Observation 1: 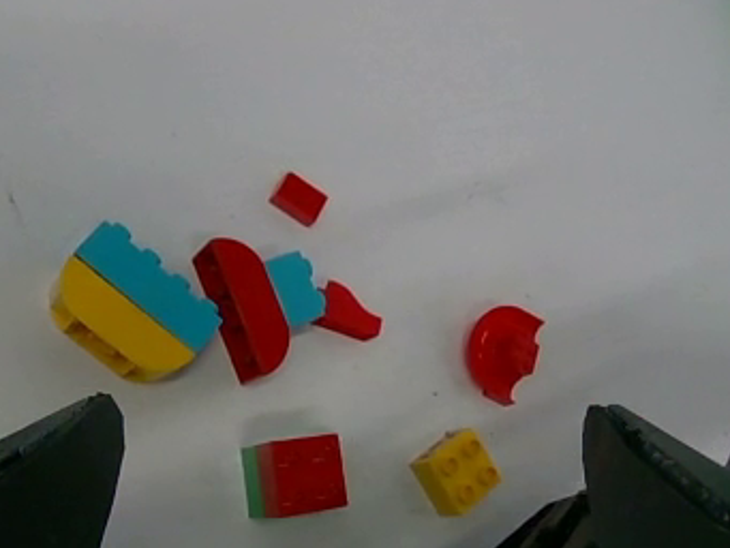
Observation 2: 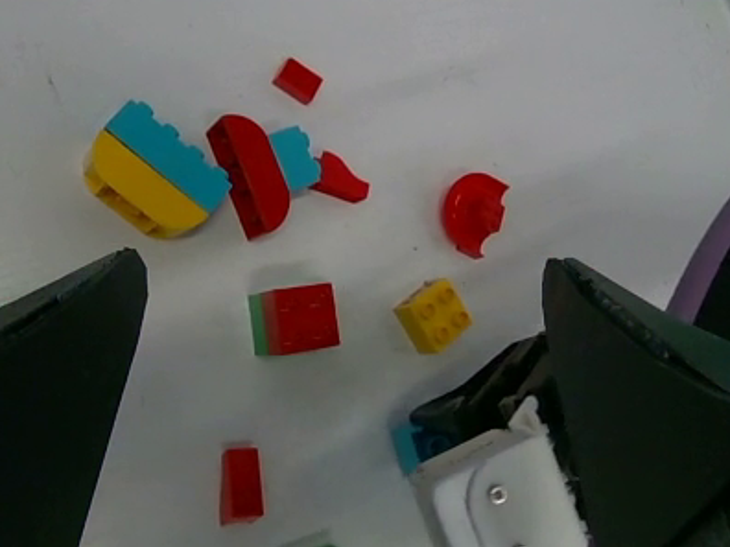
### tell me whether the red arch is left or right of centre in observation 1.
left

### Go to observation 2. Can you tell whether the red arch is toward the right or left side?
left

